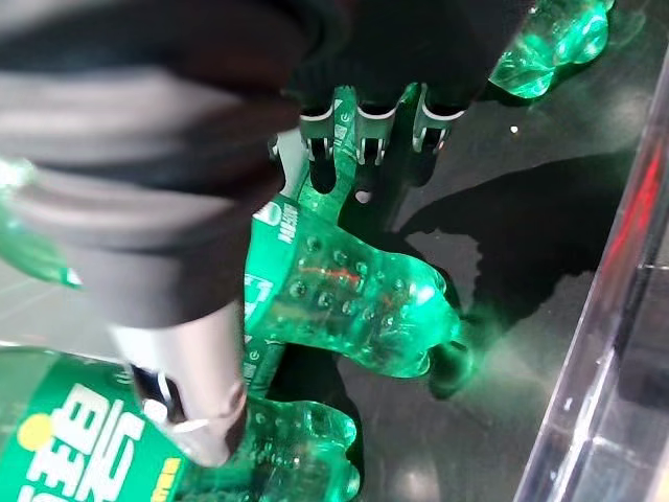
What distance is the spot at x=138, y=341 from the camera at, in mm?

66 mm.

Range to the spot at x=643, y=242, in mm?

120 mm.

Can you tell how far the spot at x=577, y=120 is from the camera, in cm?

17.2 cm.

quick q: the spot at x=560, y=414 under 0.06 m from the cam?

No.

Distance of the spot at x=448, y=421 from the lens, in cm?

17.6 cm.

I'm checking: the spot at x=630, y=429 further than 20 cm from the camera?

No.

